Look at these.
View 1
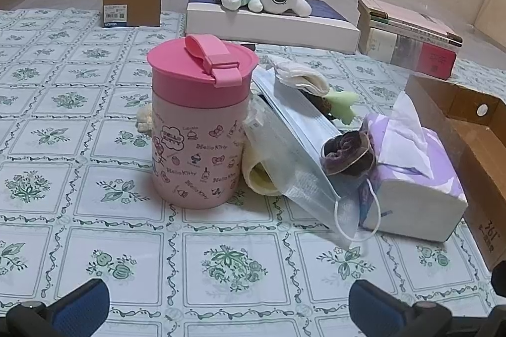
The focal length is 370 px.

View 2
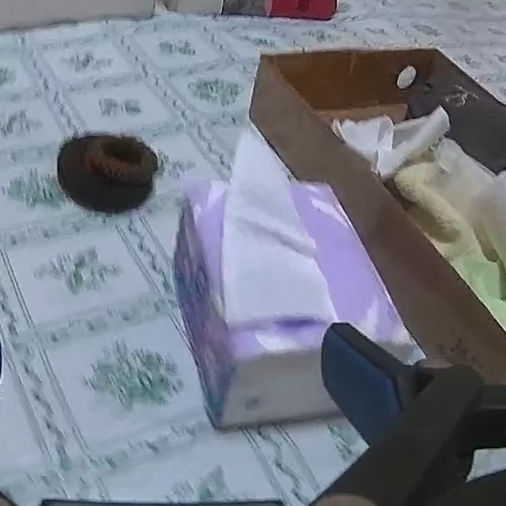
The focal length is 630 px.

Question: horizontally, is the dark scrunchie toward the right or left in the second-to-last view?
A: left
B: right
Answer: B

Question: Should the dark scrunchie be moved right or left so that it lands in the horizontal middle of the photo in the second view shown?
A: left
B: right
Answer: B

